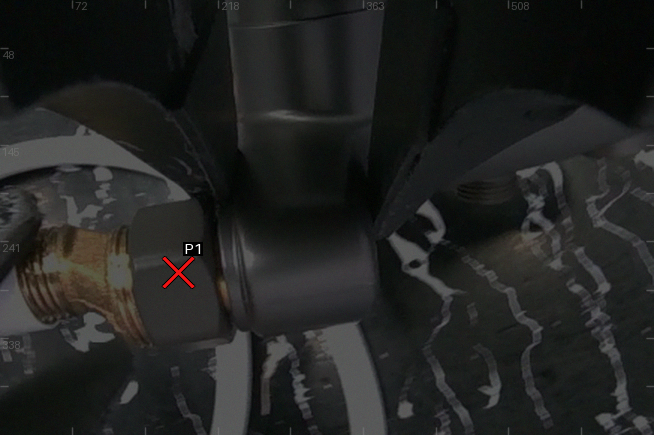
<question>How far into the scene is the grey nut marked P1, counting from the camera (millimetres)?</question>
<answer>104 millimetres</answer>
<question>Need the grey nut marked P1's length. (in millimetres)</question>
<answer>27 millimetres</answer>
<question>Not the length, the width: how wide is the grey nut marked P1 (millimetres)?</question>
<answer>15 millimetres</answer>
